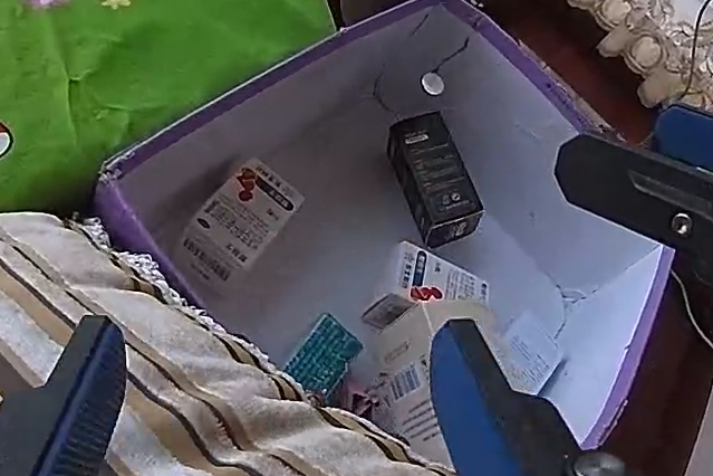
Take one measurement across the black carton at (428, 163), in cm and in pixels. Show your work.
True size: about 9.5 cm
Edge pixels: (410, 117), (458, 240)
Size in the image = sqrt((458 - 410)^2 + (240 - 117)^2) = 132 px
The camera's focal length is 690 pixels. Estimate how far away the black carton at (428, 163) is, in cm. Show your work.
Distance = focal length * true size / size in the image = 690 * 9.5 / 132 = 49.7 cm
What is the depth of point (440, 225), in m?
0.456
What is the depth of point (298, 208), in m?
0.434
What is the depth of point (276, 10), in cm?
38.4
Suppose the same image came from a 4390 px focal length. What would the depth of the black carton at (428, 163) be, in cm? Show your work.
Distance = focal length * true size / size in the image = 4390 * 9.5 / 132 = 315.9 cm
